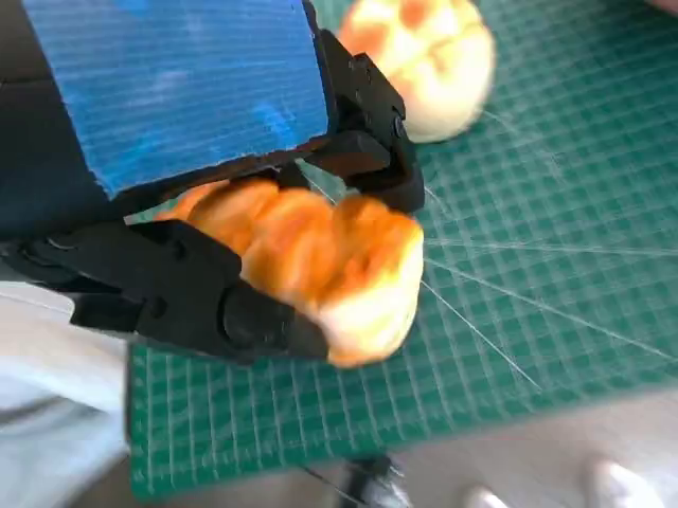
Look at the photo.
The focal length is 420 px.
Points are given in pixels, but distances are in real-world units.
Let me check the distance from pixel (397, 53) to pixel (599, 57).
11.3 centimetres
Which object lies further away from the lens, pixel (644, 199) or pixel (599, 57)?
pixel (599, 57)
Depth estimate for pixel (672, 284), please.
16.3 centimetres
